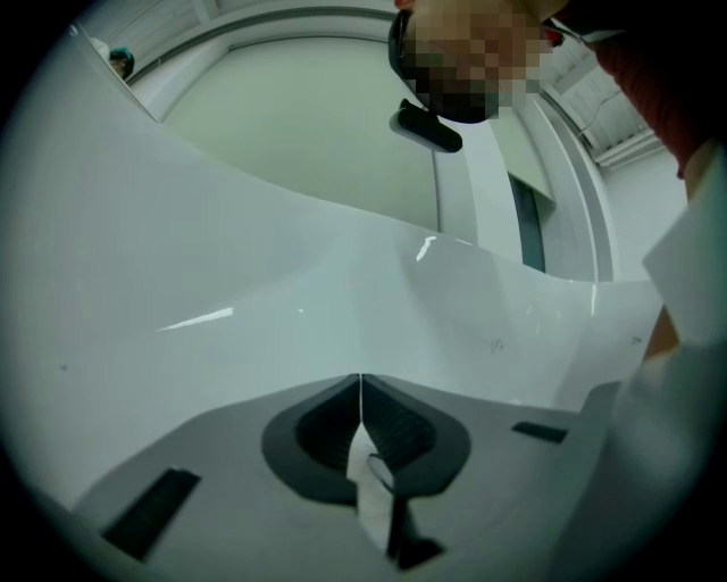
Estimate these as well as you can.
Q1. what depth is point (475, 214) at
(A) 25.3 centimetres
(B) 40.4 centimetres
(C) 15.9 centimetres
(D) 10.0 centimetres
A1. (B)

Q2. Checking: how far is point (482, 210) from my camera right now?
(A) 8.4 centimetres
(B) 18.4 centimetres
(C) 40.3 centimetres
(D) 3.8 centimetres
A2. (C)

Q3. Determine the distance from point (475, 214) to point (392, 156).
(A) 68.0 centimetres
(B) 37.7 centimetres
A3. (B)

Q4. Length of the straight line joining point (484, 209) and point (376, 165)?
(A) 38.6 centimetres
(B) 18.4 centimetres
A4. (A)

